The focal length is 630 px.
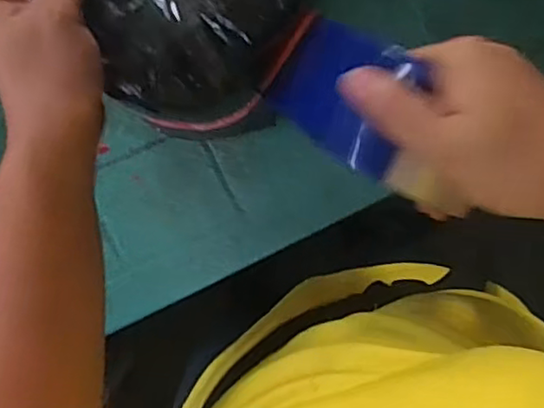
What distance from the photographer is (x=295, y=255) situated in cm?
58.1

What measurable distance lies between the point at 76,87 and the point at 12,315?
4.50 inches

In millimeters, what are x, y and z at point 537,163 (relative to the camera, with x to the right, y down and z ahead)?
(109, -17, 250)

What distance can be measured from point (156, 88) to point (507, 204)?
7.37 inches

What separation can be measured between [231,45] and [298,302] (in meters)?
0.19

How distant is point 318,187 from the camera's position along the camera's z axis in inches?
22.60

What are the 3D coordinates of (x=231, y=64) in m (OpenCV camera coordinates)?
(-0.021, -0.075, 0.344)

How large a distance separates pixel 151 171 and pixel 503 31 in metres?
0.35

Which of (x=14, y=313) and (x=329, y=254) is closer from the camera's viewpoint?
(x=14, y=313)

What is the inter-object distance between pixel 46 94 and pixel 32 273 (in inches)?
3.40

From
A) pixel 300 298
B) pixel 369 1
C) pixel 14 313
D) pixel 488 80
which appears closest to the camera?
pixel 488 80

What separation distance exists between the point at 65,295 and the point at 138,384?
0.27 m

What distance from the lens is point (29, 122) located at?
1.035 ft

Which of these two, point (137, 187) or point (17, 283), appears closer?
point (17, 283)

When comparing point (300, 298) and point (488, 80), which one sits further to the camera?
point (300, 298)

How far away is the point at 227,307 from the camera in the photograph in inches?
22.88

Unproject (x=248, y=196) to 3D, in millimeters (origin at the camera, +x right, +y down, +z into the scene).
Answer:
(-20, -7, 569)

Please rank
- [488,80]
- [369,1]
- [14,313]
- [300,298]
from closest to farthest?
[488,80] → [14,313] → [300,298] → [369,1]

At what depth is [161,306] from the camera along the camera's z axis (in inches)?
22.28

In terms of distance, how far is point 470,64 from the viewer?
261 millimetres

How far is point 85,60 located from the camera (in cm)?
32.1

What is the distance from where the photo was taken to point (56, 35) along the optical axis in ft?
1.02

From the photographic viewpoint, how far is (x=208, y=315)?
58.0 centimetres
